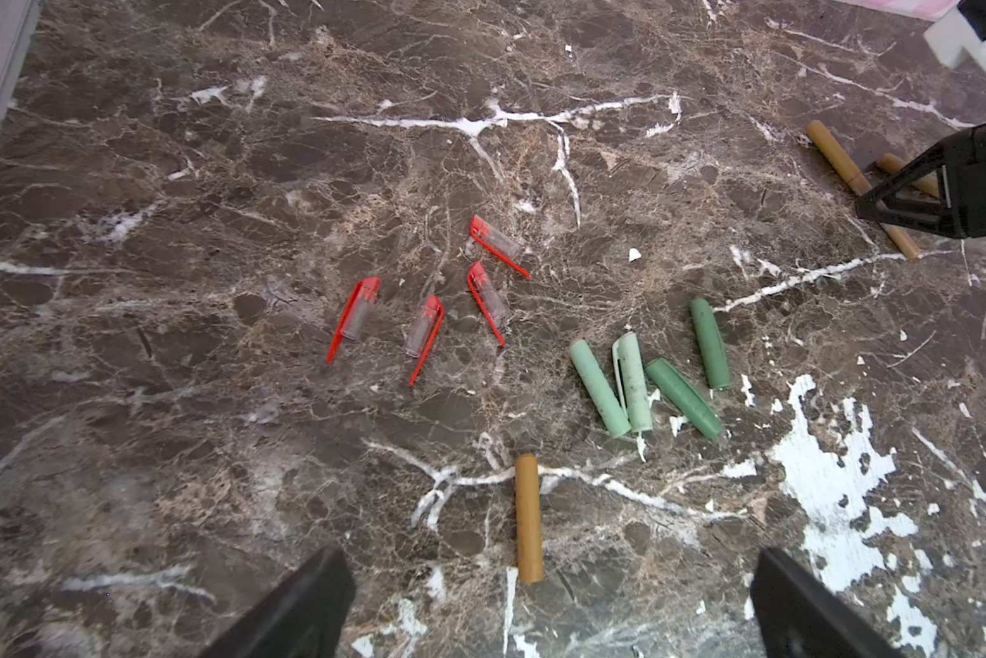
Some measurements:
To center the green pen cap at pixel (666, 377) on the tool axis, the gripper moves 3.1 in right and 2.3 in down.
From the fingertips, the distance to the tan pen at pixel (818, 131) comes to 16.5 in.
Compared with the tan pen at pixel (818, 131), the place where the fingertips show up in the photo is lower.
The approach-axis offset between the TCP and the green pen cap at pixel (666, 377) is 6.5 in.
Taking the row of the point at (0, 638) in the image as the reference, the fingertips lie above it.
